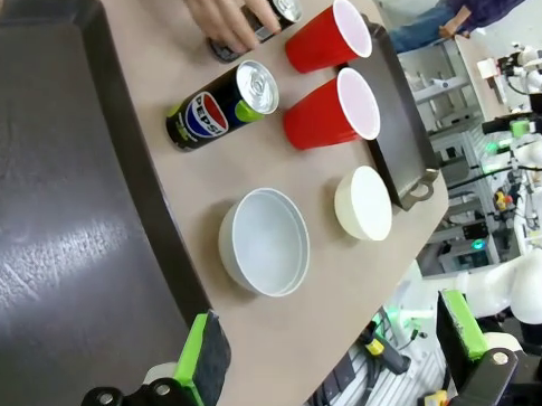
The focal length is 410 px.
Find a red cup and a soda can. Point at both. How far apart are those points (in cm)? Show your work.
Red cup: at (336, 36), depth ≈ 56.2 cm
Soda can: at (243, 95), depth ≈ 33.7 cm
Difference across the image ≈ 15.9 cm
Depth difference = 56.2 − 33.7 = 22.5 cm
Total distance = √(difference across the image² + depth difference²) = √(15.9² + 22.5²) = 27.6 cm
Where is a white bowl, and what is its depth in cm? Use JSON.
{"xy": [262, 234], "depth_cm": 45.1}
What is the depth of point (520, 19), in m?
3.92
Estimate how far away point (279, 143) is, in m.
0.56
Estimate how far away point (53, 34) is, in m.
0.31
